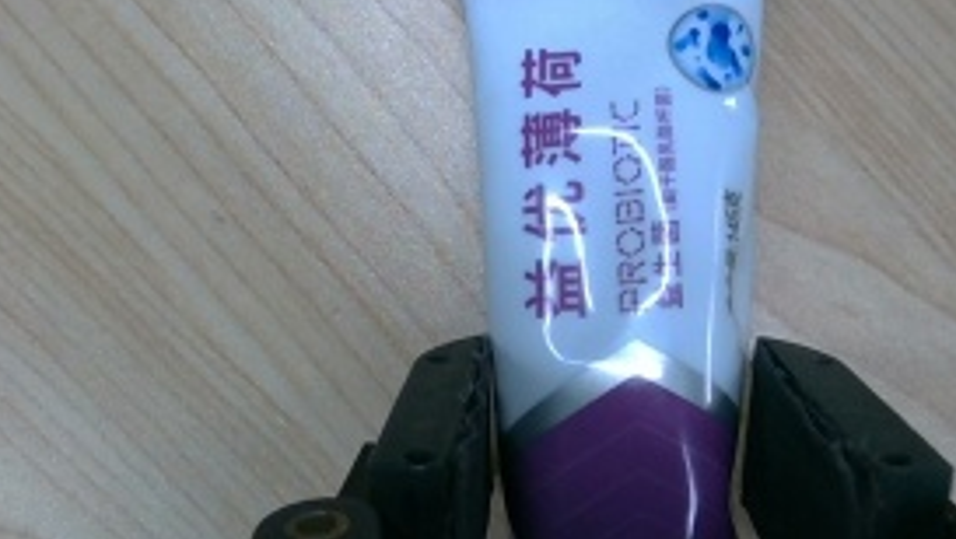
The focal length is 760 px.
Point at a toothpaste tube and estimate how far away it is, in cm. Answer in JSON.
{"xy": [614, 26], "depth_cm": 10.0}
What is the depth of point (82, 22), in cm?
11.9
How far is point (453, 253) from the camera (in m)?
0.12
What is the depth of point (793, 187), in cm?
11.4
